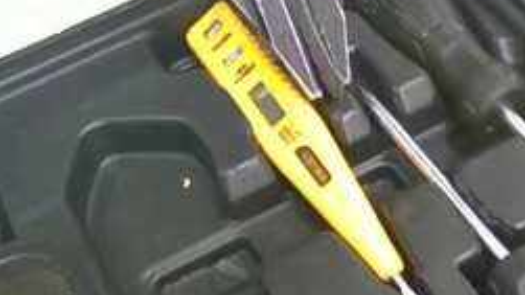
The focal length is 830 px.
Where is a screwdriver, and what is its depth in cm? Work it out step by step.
Position in the image: (293, 137)
Edge pixels: (293, 183), (339, 151)
Span in pixels = √((339 - 293)² + (183 - 151)²) = 56 px
Physical span ≈ 1.5 cm
Distance from the camera = focal length · physical span / span in pixels = 830 · 1.5 / 56 = 22.2 cm
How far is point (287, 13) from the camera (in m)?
0.23
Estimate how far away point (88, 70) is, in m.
0.25
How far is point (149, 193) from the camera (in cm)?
23.2
